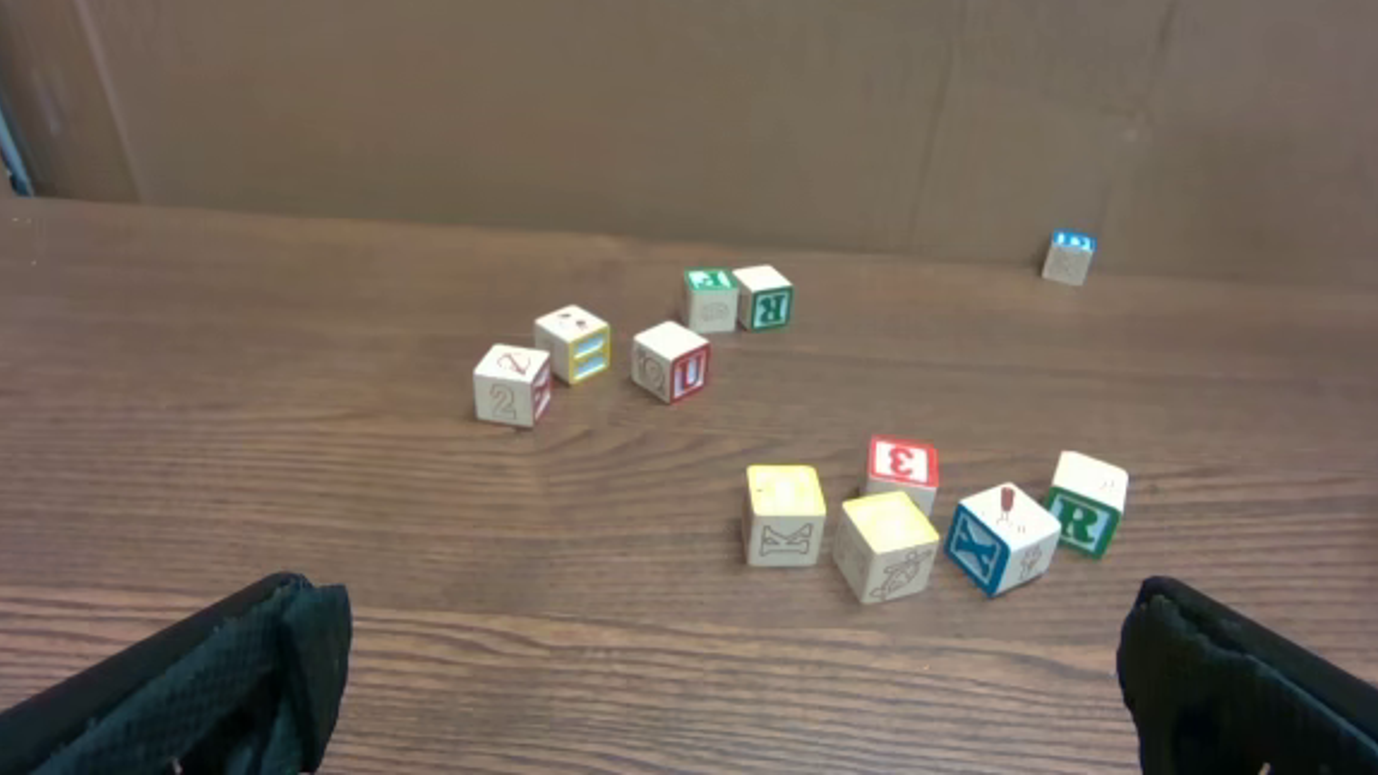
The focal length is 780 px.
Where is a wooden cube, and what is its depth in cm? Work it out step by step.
Position in the image: (887, 536)
Opposite edges: (833, 557), (937, 536)
Size in the image = sqrt((937 - 833)^2 + (557 - 536)^2) = 106 px
Actual size ≈ 4.4 cm
Depth = focal length * actual size / size in the image = 780 * 4.4 / 106 = 32.4 cm
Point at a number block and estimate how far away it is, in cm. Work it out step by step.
Position in the image: (1004, 533)
Opposite edges: (963, 500), (1038, 574)
Size in the image = sqrt((1038 - 963)^2 + (574 - 500)^2) = 105 px
Actual size ≈ 4.4 cm
Depth = focal length * actual size / size in the image = 780 * 4.4 / 105 = 32.7 cm
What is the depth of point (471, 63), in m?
0.588
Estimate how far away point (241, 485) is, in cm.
34.8
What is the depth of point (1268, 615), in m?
0.323
